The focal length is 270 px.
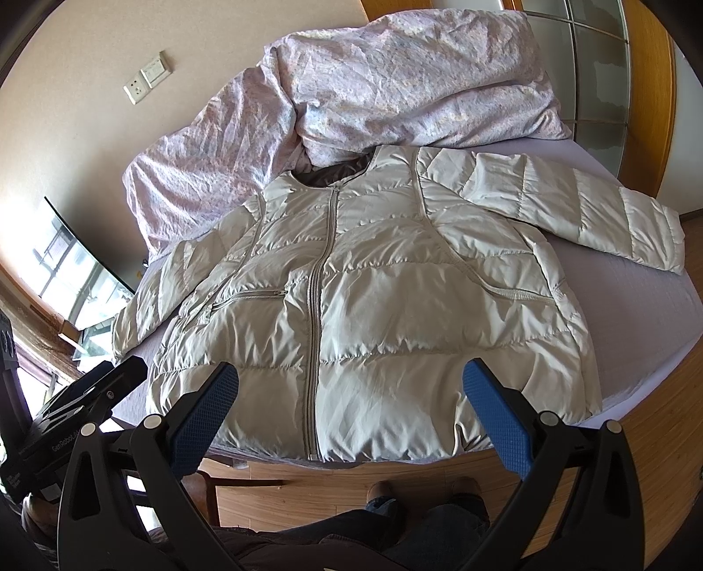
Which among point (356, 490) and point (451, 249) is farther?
point (356, 490)

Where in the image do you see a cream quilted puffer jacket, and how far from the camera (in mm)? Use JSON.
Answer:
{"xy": [387, 308], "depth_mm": 235}

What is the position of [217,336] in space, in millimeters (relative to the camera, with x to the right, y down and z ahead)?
(-149, 58, 278)

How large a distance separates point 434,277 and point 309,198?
311 mm

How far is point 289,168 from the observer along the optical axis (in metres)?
0.519

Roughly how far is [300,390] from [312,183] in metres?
0.399

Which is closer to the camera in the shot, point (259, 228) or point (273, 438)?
point (273, 438)

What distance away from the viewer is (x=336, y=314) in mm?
253

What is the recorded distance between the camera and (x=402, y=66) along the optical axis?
0.367m

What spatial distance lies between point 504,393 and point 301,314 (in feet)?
0.734

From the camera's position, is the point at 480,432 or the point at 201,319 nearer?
the point at 480,432

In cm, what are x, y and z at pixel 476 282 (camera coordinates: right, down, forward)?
(12.6, -0.3, 24.3)

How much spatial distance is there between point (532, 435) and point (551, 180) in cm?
37.4

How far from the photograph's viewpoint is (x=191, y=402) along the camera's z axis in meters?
0.076

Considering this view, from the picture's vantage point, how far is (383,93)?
411 mm

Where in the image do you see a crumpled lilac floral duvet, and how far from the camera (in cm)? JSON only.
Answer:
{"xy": [396, 84], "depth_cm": 39.0}

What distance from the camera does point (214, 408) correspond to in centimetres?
8.4

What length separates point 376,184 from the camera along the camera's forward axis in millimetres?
426

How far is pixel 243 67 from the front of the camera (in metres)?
0.466
